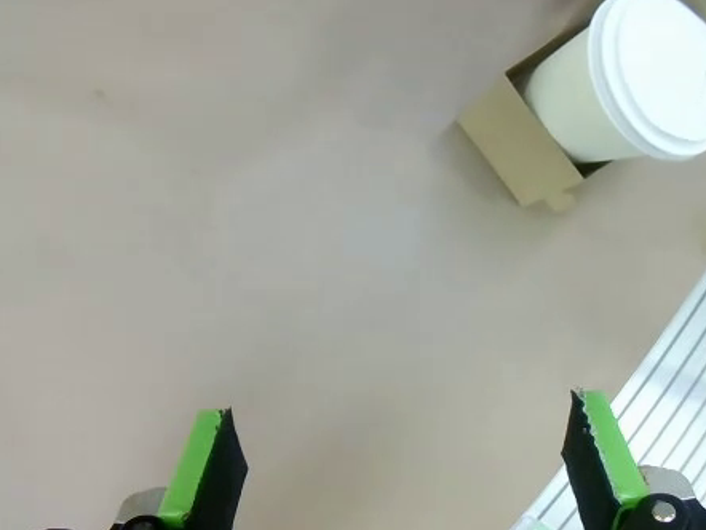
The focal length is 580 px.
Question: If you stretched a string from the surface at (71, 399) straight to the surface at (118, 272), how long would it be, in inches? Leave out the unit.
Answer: 3.7

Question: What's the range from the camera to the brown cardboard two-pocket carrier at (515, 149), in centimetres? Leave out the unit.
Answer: 36.0

